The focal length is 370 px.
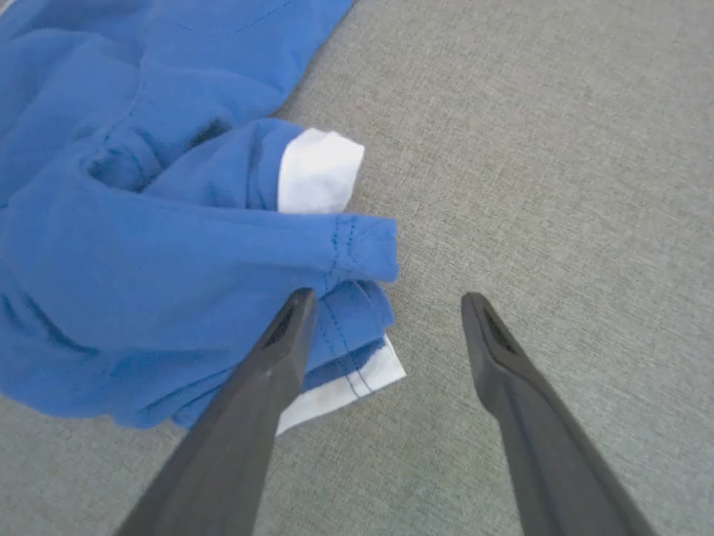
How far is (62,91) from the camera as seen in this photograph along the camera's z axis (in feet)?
0.421

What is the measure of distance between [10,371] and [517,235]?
0.584ft

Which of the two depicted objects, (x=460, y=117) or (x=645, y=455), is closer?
(x=645, y=455)

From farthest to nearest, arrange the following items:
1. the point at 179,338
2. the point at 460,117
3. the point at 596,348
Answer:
the point at 460,117 > the point at 596,348 > the point at 179,338

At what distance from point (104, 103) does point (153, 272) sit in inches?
2.90

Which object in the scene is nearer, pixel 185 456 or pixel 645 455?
pixel 185 456

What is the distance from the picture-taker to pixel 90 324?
10.3 centimetres

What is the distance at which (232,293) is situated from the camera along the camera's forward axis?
105 mm

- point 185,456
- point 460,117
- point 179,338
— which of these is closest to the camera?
point 185,456

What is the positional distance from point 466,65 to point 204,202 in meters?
0.139

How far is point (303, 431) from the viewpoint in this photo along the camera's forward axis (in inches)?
5.38

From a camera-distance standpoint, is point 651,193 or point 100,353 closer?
point 100,353

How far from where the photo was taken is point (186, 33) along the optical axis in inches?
5.97

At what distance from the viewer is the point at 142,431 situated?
0.467 feet

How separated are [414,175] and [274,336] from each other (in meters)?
0.097

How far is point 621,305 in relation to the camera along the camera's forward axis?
0.138m

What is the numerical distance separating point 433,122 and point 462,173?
0.028 m

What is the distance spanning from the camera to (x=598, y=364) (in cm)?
13.3

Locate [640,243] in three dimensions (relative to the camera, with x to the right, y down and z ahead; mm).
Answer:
(116, -10, 144)

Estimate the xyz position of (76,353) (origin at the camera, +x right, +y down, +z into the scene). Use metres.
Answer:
(-0.083, 0.025, 0.111)

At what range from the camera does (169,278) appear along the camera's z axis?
100 millimetres

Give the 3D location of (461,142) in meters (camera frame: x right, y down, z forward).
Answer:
(0.046, -0.055, 0.159)
